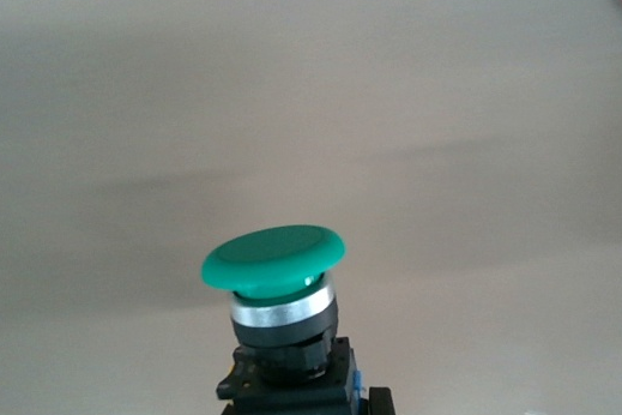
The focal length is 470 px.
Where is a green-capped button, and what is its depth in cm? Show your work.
Pixel: (272, 262)
Opposite edges: (204, 280), (342, 245)
Apparent size = sqrt((342 - 204)^2 + (280 - 245)^2) = 142 px
Real size ≈ 3.8 cm
Depth = focal length * real size / apparent size = 470 * 3.8 / 142 = 12.6 cm
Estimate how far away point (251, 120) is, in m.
0.223
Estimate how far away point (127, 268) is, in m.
0.254
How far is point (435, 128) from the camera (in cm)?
23.5
